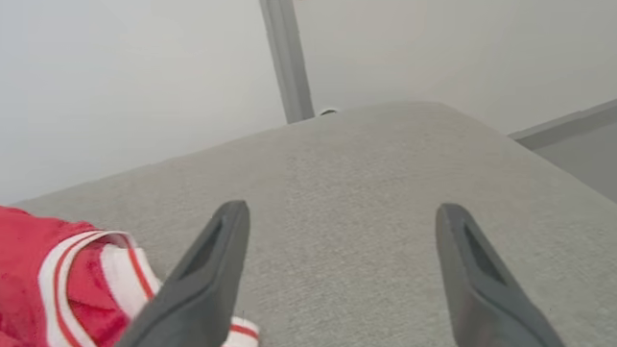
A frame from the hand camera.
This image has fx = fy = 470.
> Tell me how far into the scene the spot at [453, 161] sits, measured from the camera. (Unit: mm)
Close to 372 mm.
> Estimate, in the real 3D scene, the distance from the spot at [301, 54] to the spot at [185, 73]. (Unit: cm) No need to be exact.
It comes to 16 cm.
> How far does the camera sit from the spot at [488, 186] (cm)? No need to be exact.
It's about 34 cm away.
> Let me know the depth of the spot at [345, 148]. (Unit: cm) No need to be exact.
Somewhere near 41 cm.
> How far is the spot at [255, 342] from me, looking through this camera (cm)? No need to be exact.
Roughly 24 cm from the viewpoint.
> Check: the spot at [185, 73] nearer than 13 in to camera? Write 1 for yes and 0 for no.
0
